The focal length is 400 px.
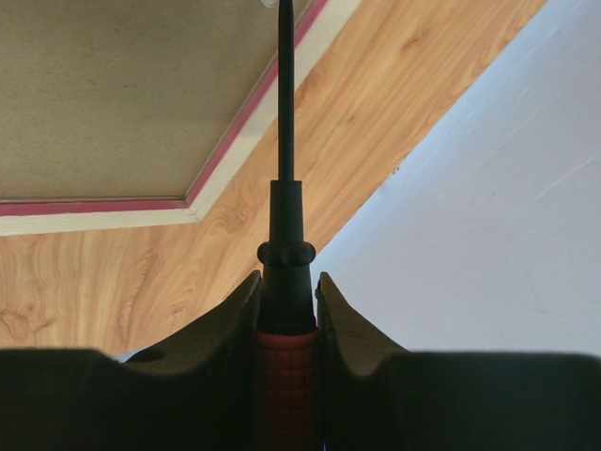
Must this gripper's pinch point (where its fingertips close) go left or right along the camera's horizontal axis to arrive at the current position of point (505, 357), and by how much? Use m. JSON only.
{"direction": "right", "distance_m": 0.021}

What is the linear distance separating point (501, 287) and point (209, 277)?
0.245 meters

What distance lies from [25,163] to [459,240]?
0.307 meters

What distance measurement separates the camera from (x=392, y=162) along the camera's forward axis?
1.072 feet

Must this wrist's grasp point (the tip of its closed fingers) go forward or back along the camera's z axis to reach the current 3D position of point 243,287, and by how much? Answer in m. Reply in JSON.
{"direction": "back", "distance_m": 0.027}

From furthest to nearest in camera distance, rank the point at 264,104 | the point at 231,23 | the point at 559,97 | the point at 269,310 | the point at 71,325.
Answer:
the point at 71,325 > the point at 559,97 > the point at 264,104 > the point at 231,23 > the point at 269,310

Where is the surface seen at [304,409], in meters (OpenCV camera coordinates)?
(0.001, 0.048, 0.106)

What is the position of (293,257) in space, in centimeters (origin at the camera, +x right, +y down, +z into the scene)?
(-0.2, 0.9, 11.0)

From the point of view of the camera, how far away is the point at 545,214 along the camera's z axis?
0.933ft

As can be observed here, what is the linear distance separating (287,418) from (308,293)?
0.033 m

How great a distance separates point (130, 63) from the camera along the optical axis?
0.437 ft

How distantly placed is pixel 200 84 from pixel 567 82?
9.46 inches

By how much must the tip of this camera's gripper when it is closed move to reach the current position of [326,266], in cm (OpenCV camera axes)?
(3.5, 3.0, 33.4)

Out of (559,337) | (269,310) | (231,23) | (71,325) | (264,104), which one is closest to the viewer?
(269,310)

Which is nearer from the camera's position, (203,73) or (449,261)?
(203,73)

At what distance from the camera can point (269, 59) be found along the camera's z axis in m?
0.160

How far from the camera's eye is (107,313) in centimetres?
32.5

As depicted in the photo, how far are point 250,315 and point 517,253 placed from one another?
10.47 inches

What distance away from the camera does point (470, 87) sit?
0.991 feet

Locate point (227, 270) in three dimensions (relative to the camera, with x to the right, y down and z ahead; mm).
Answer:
(-65, 40, 366)

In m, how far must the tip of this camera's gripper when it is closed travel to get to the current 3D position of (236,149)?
0.071

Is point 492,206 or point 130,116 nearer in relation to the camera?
point 130,116

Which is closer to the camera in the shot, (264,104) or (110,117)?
(110,117)

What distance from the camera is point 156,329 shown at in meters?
0.416

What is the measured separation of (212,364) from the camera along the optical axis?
0.070 m

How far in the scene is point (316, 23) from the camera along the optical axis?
0.145m

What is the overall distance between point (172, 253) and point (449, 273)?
0.767ft
